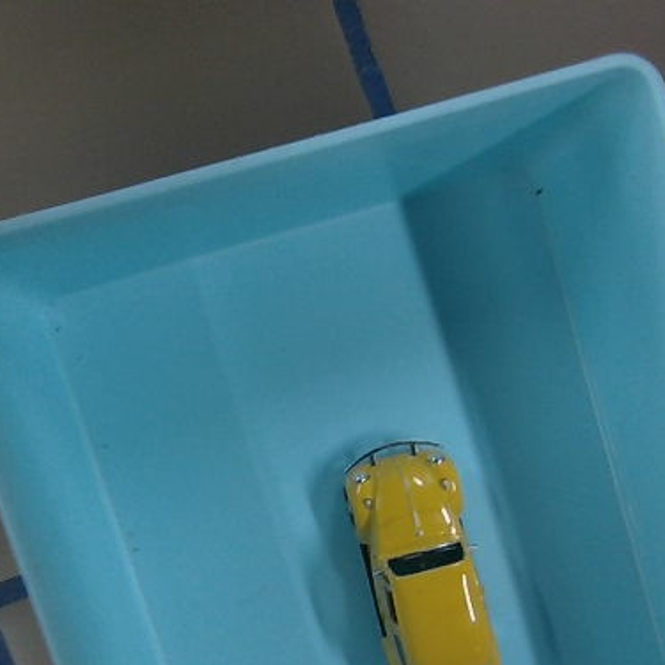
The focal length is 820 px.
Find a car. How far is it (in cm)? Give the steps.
Position in the image: (403, 486)
Edge pixels: (371, 594), (475, 571)
Span in the image = √((475 - 371)² + (594 - 571)²) = 107 px
Physical span ≈ 4.4 cm
Distance = focal length · physical span / span in the image = 820 · 4.4 / 107 = 33.7 cm
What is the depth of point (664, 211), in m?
0.28
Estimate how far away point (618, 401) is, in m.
0.35
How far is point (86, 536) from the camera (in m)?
0.31
